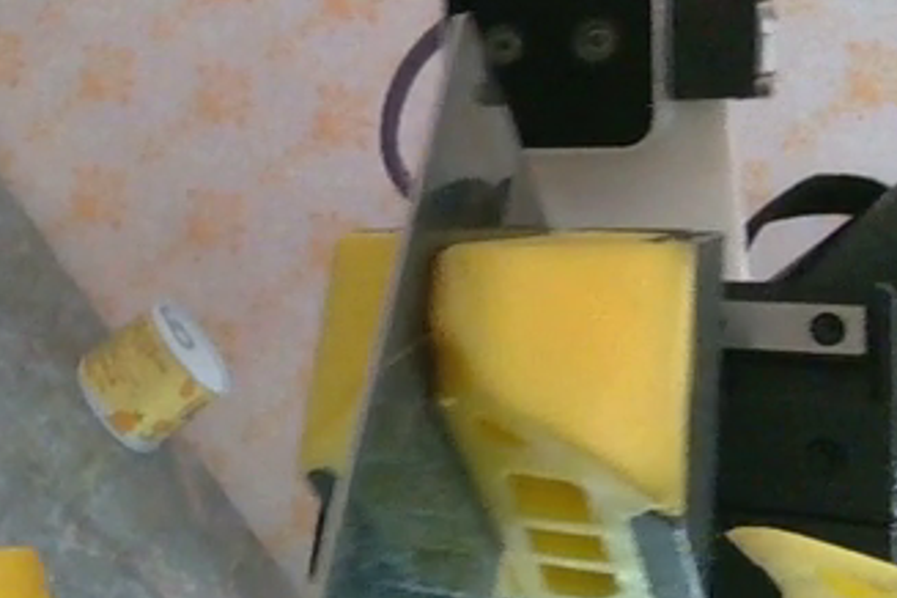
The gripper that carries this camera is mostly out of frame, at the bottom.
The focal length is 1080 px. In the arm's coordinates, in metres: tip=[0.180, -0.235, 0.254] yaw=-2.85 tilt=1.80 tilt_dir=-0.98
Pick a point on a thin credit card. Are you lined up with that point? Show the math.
Thin credit card: at (410, 588)
Spot straight below the gripper: below the picture
Offset right in the picture: about 0.009 m
Offset up in the picture: about 0.024 m
Picture right, in the arm's axes = (cos(yaw), sin(yaw)) = (cos(-2.85), sin(-2.85)) = (-0.958, -0.287)
Picture up, in the arm's axes = (-sin(yaw), cos(yaw)) = (0.287, -0.958)
Move = offset right * picture right + offset up * picture up = 0.009 * (-0.958, -0.287) + 0.024 * (0.287, -0.958) = (-0.002, -0.026) m
Goal = tip + move = (0.180, -0.235) + (-0.002, -0.026) = (0.178, -0.261) m
Length of the move = sqrt((-0.002)^2 + (-0.026)^2) = 0.026 m
Lined up (within 0.02 m)? 0.026 >= 0.02, so no
